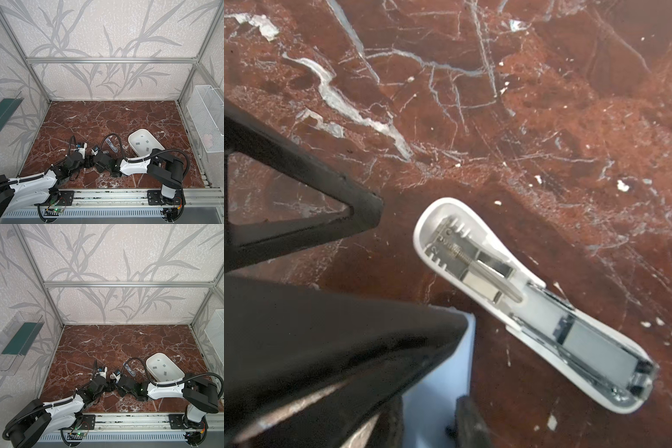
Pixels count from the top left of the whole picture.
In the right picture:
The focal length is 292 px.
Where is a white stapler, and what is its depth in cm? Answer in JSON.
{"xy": [538, 309], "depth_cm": 12.3}
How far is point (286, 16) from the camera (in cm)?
22.0
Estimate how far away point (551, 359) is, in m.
0.118
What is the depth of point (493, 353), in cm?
13.3
